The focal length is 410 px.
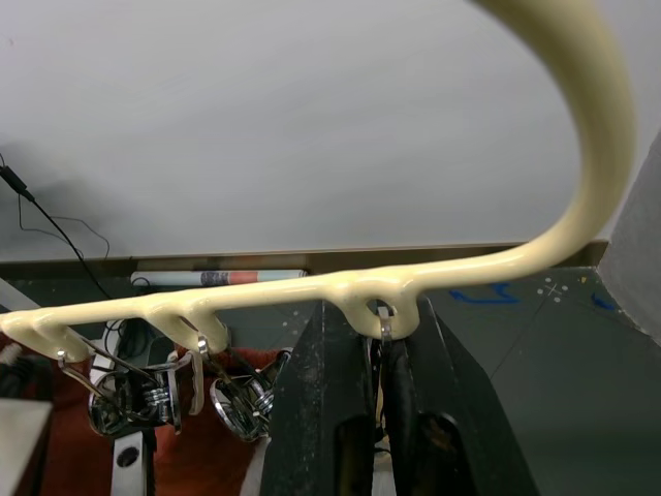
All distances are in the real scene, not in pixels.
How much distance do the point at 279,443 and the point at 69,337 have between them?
0.067 m

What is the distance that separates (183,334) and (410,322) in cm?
4.8

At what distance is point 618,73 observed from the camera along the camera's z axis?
5.6 centimetres

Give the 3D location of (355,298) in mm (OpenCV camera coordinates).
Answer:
(4, 9, 71)

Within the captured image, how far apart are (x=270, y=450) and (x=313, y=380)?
1.2 centimetres

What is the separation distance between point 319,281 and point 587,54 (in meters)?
0.053

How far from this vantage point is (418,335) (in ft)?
0.243

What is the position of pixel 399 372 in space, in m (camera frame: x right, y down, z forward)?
(0.012, 0.021, 0.070)

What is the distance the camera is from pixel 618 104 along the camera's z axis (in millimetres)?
57

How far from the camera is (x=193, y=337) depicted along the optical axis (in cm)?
8.8

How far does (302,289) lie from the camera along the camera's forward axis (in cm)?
7.6

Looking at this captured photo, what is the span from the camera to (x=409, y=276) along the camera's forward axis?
0.070 meters

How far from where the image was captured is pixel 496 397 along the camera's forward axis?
65mm

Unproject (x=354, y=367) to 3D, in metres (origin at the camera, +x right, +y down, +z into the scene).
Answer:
(0.004, 0.020, 0.068)

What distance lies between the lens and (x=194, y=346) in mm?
91

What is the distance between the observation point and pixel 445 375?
0.067 meters

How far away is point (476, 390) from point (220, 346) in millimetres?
54
